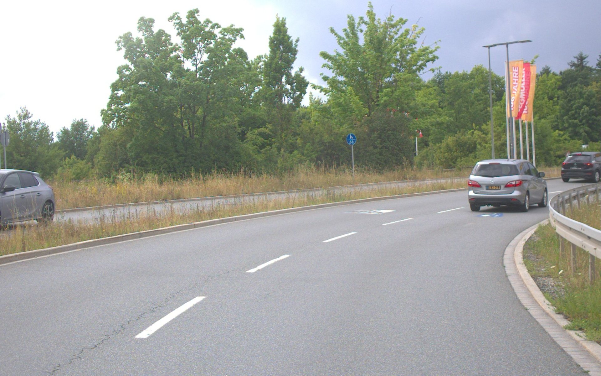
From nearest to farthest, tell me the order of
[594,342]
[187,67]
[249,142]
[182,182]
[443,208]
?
[594,342] → [443,208] → [182,182] → [187,67] → [249,142]

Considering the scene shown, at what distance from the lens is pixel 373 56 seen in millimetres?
63204

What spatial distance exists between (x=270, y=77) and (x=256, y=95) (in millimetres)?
6641

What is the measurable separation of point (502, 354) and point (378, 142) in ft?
174

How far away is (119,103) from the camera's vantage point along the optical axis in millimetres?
53578

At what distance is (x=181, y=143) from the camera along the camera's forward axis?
54.2 meters

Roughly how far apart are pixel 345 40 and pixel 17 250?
49186mm

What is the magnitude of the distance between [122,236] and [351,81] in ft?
147

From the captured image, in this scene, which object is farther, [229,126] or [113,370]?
[229,126]

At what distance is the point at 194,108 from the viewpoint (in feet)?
174

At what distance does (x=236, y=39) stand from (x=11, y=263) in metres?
37.0

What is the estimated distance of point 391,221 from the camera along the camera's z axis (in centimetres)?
2808

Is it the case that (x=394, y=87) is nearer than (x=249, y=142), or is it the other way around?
(x=249, y=142)

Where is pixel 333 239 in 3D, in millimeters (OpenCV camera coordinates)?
(713, 1115, 21945)

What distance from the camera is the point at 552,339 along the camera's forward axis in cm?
977

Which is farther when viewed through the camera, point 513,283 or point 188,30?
point 188,30

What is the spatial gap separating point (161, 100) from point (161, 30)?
5447 millimetres

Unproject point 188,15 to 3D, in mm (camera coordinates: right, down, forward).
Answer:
(-5386, -8235, 52716)

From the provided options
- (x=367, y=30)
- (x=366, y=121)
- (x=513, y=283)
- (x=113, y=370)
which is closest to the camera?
(x=113, y=370)

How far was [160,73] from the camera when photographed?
50279 millimetres

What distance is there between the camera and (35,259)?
16.7 metres

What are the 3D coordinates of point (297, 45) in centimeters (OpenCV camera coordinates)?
(-3, -626, 4885)

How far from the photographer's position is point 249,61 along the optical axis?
51924 millimetres
